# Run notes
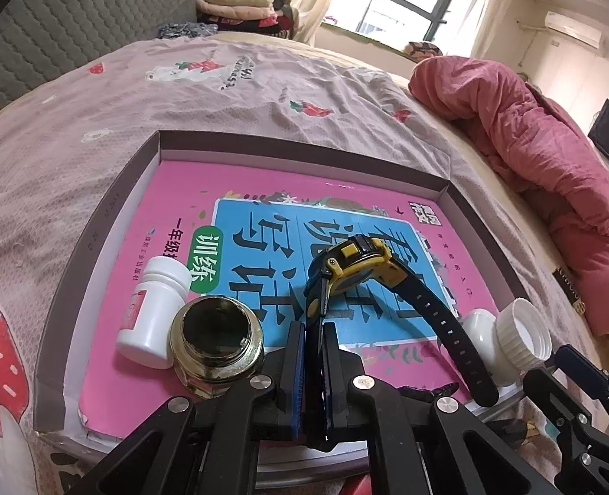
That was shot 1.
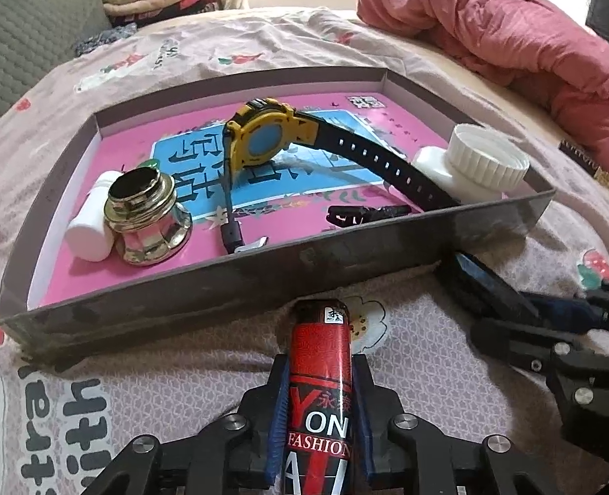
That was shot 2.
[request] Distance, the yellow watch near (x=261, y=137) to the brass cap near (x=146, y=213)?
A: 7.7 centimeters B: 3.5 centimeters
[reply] A
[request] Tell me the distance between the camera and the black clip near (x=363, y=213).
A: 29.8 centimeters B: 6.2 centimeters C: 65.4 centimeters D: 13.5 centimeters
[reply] D
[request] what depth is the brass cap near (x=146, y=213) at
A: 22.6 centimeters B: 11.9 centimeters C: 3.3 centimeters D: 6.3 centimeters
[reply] B
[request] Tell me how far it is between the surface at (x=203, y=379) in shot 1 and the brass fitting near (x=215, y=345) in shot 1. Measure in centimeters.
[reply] 1.5 centimeters
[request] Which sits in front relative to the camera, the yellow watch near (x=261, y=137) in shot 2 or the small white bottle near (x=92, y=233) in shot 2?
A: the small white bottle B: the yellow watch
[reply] A
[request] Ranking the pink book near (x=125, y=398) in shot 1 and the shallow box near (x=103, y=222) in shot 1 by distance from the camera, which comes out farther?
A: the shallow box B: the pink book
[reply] A
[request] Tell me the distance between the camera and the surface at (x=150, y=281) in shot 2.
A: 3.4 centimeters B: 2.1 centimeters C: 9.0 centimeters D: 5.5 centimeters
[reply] C
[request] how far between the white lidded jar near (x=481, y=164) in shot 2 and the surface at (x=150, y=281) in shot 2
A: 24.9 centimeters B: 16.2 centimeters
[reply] B
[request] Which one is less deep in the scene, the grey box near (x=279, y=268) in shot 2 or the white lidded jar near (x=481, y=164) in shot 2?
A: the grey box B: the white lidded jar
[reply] A
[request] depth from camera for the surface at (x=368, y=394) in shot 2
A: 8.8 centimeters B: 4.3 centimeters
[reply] A
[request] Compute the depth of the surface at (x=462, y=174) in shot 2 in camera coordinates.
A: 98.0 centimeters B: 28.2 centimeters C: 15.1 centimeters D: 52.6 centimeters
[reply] C
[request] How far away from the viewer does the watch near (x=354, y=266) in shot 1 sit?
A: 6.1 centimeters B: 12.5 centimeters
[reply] B
